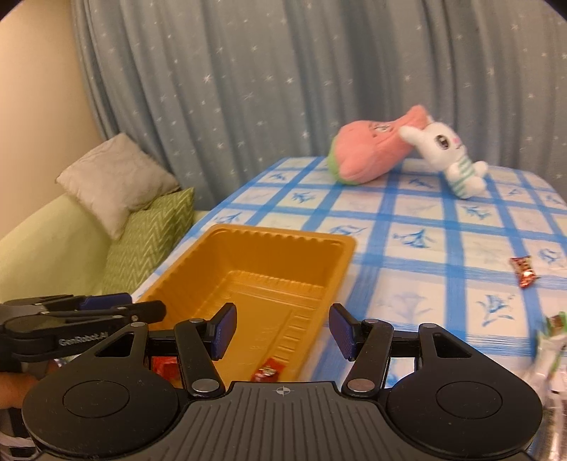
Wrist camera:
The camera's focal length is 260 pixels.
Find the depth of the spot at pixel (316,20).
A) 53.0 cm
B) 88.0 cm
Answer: A)
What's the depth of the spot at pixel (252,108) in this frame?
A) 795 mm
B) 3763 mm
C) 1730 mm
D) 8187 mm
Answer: A)
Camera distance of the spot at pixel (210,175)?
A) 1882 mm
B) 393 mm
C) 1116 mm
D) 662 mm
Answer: C)
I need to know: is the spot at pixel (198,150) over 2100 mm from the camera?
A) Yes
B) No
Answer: B)
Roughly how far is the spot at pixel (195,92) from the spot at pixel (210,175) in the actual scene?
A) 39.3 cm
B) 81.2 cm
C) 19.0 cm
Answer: A)
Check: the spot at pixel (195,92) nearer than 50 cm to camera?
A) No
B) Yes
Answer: A)
